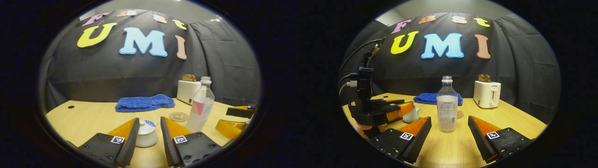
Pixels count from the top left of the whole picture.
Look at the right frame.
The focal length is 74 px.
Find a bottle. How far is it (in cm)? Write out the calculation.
Location: (447, 105)
Edges: (436, 104), (457, 104)
Apparent span = 457 - 436 = 21 px
Physical span: about 5.5 cm
Depth = focal length * physical span / apparent span = 74 * 5.5 / 21 = 19.4 cm
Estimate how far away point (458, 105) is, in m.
0.450
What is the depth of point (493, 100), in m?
0.348
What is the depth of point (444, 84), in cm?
20.0
